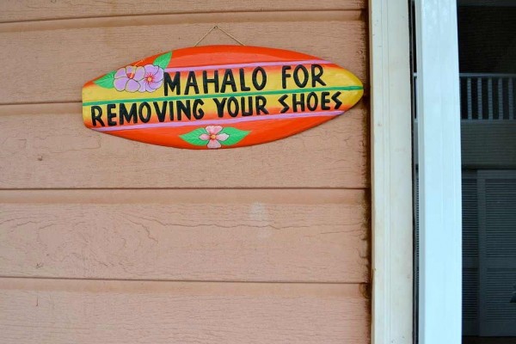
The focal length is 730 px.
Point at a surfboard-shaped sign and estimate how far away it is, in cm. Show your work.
Pixel: (217, 97)
Edge pixels: (82, 105), (361, 87)
Apparent span = sqrt((361 - 82)^2 + (105 - 87)^2) = 280 px
Physical span ≈ 51.7 cm
Depth = focal length * physical span / apparent span = 730 * 51.7 / 280 = 134.8 cm
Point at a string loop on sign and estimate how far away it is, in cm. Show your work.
Pixel: (223, 31)
Edge pixels: (202, 36), (244, 44)
Apparent span = sqrt((244 - 202)^2 + (44 - 36)^2) = 43 px
Physical span ≈ 8.1 cm
Depth = focal length * physical span / apparent span = 730 * 8.1 / 43 = 137.5 cm
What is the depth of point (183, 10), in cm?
138.1
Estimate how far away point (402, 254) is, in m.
1.30
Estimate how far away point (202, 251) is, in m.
1.36
